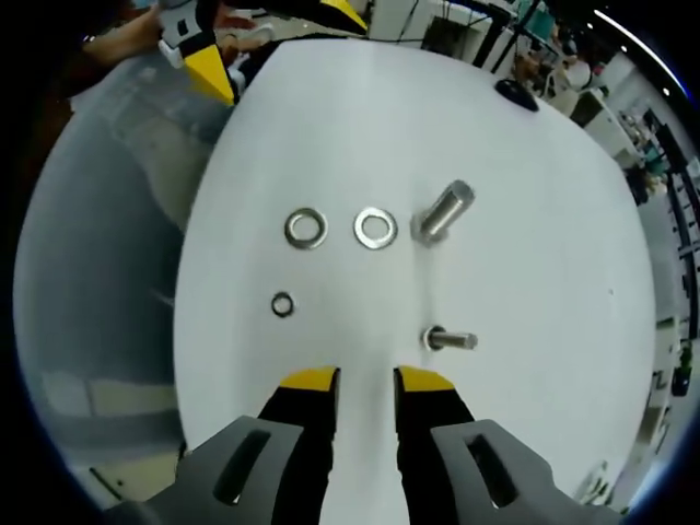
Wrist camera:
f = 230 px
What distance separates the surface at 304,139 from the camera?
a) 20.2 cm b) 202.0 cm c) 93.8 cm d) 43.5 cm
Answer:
a)
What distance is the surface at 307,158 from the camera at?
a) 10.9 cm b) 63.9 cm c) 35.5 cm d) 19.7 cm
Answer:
d)
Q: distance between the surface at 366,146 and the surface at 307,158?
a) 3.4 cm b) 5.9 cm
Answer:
b)
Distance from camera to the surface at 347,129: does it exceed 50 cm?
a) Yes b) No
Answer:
b)
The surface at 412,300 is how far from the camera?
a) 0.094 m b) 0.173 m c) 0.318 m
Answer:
b)
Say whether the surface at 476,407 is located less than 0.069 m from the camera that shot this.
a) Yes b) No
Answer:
b)
